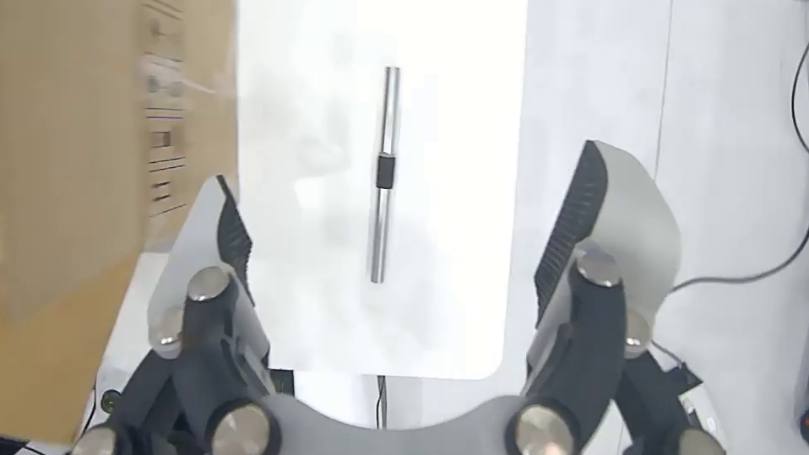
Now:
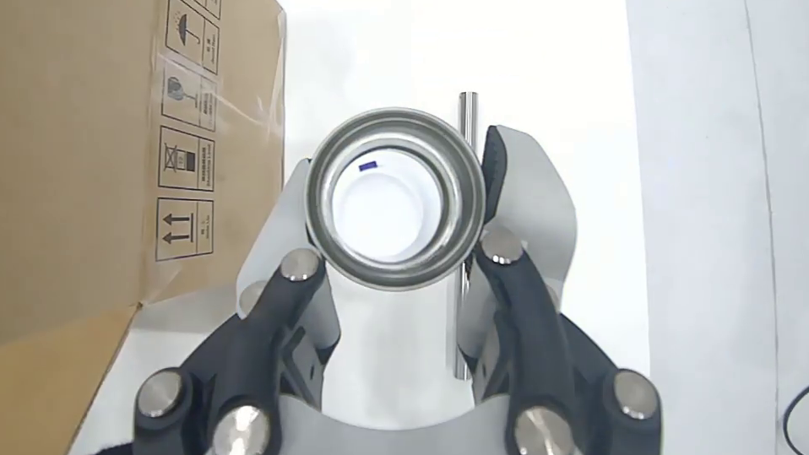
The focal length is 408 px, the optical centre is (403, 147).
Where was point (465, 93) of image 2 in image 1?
[390, 68]
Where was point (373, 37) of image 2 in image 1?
[317, 12]
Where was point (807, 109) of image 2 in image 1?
[707, 63]
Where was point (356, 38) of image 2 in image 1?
[301, 12]
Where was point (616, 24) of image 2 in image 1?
[521, 19]
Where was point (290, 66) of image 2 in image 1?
[241, 33]
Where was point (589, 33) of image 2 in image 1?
[499, 24]
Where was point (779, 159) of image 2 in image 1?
[674, 106]
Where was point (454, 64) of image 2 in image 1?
[386, 43]
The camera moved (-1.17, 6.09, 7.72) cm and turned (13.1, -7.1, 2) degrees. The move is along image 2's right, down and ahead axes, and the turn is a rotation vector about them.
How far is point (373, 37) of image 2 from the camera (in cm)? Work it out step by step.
Same point in image 1: (317, 12)
Lens distortion: small
Without the rotation = (317, 12) rotated by (-13.1, 7.1, -2) degrees = (369, 113)
Parallax in y = 113 - 37 = 76 px
Pixels from centre = 113 - 147 = -34 px
Depth = (focal length * move down - pixels from centre * move ahead) / parallax = (408 * 6.09 - (-34) * 7.72) / 76 = (2484.72 - (-262.48)) / 76 = 2747.2 / 76 = 36.1 cm
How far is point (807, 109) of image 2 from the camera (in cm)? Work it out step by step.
Same point in image 1: (707, 63)
Lens distortion: too large to triangulate
Depth by eye: about 81.6 cm
